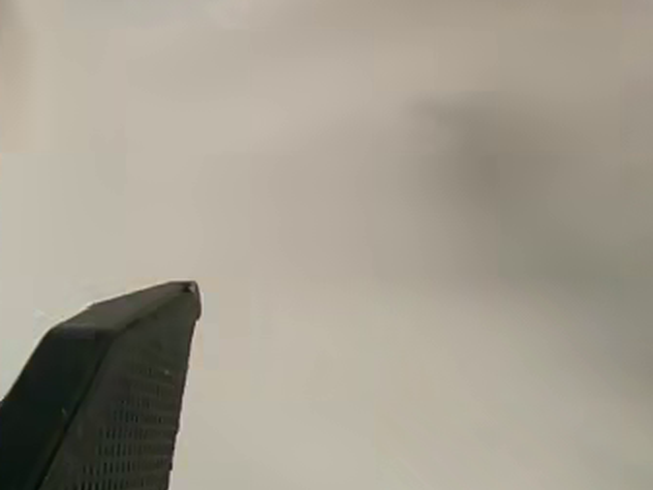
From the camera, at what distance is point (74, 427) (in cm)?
6.7

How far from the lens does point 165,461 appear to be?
0.297 ft

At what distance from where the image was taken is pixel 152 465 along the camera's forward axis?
0.085 meters

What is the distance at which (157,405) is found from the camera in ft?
0.290

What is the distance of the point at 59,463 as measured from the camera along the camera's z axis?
64 millimetres

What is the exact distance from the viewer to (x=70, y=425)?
2.61 inches

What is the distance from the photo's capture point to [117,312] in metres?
0.084

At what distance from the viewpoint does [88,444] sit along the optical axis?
2.70 inches

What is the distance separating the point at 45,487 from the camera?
0.062m
